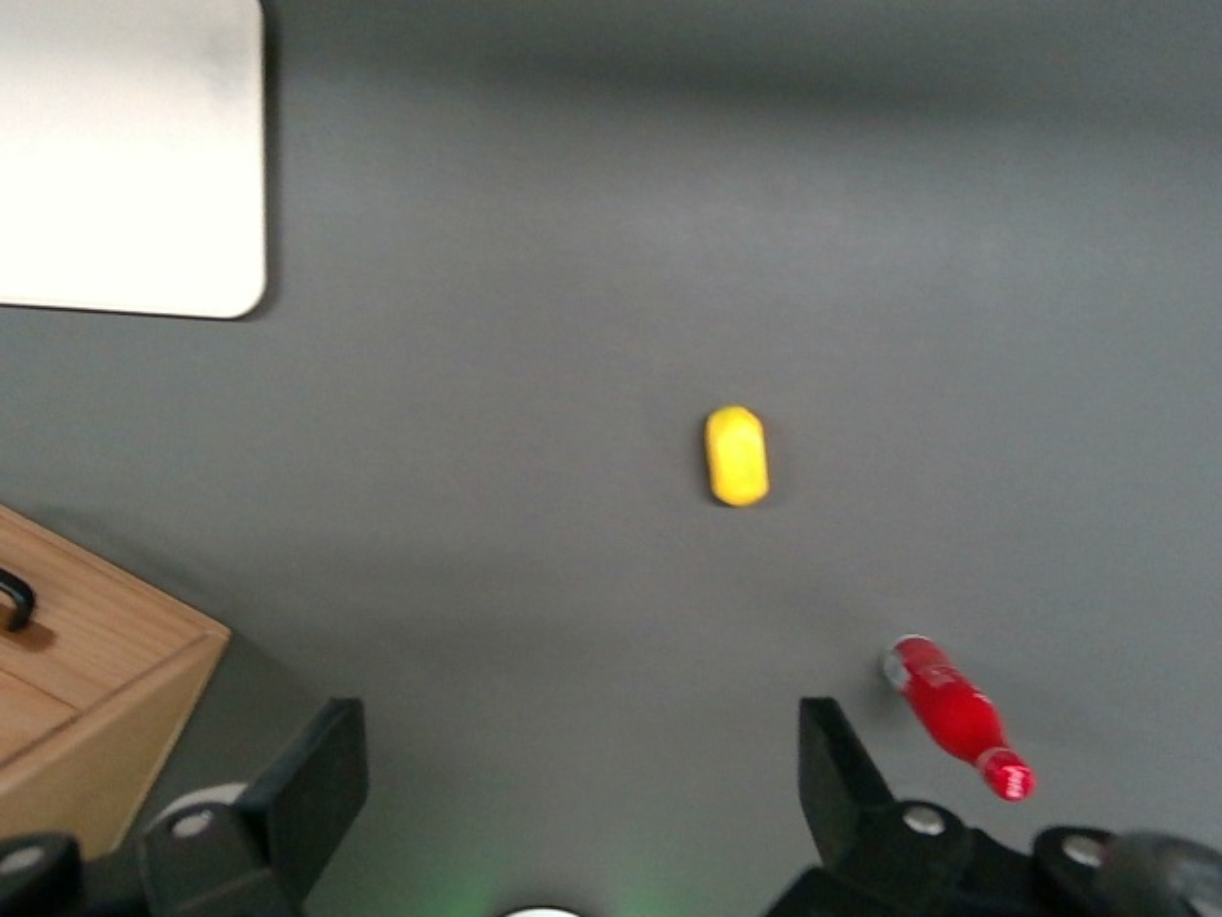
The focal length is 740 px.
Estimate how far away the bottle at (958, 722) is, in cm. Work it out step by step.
True size ≈ 4.7 cm
Opposite edges: (938, 741), (984, 698)
Size in pixels = sqrt((984 - 938)^2 + (741 - 698)^2) = 63 px
Depth = focal length * true size / size in pixels = 740 * 4.7 / 63 = 55.2 cm
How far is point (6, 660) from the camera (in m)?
0.50
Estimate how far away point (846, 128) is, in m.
0.59
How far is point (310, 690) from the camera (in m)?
0.67
